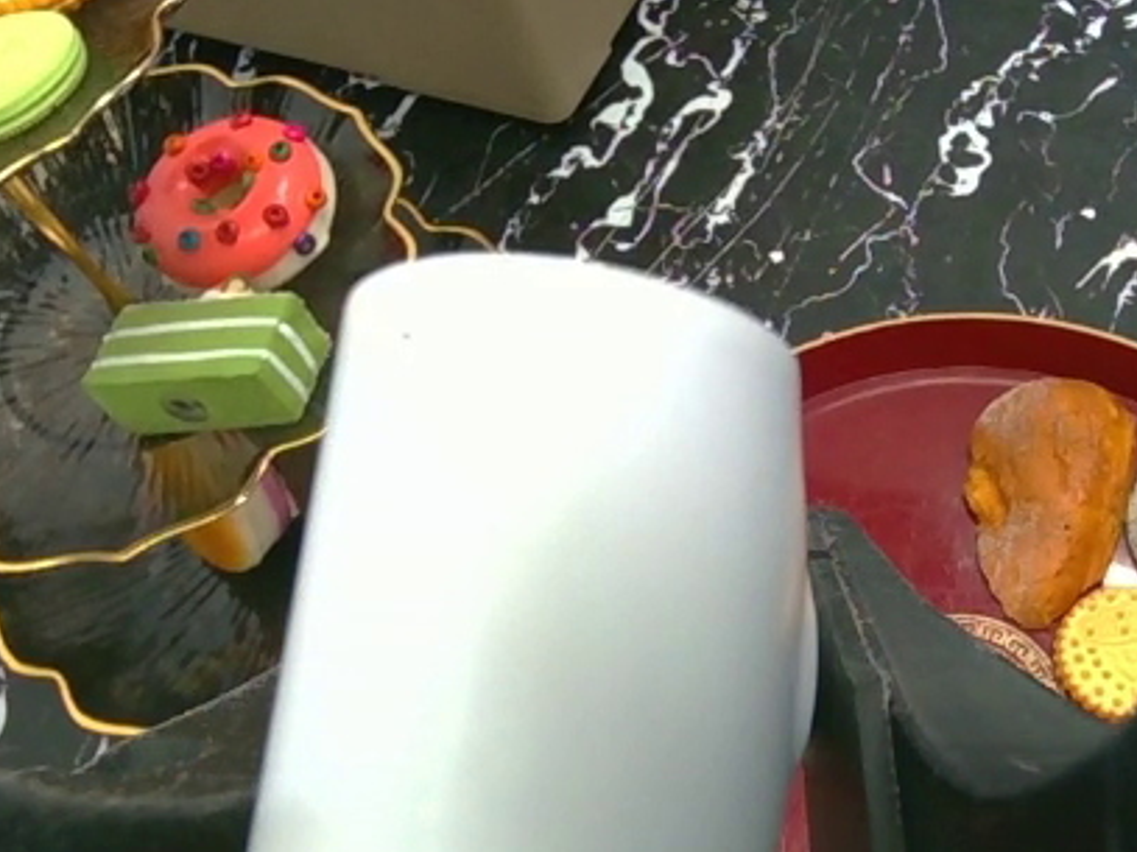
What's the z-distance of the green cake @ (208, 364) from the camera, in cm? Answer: 37.0 cm
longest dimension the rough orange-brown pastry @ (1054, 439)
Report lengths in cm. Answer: 9.4 cm
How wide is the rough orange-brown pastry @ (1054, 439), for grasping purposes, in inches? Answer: 2.2 in
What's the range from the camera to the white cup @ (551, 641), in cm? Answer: 7.8 cm
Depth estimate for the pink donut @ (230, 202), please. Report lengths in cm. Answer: 40.7 cm
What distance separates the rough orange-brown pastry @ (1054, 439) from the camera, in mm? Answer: 447 mm
